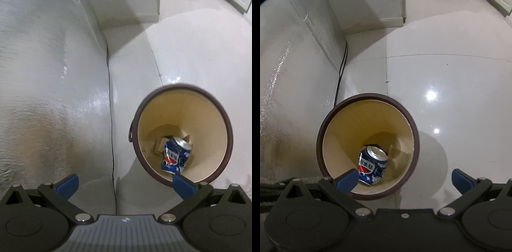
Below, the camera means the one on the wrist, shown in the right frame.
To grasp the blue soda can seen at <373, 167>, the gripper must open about 8.1 cm.
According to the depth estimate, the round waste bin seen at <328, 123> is 32.4 cm from the camera.
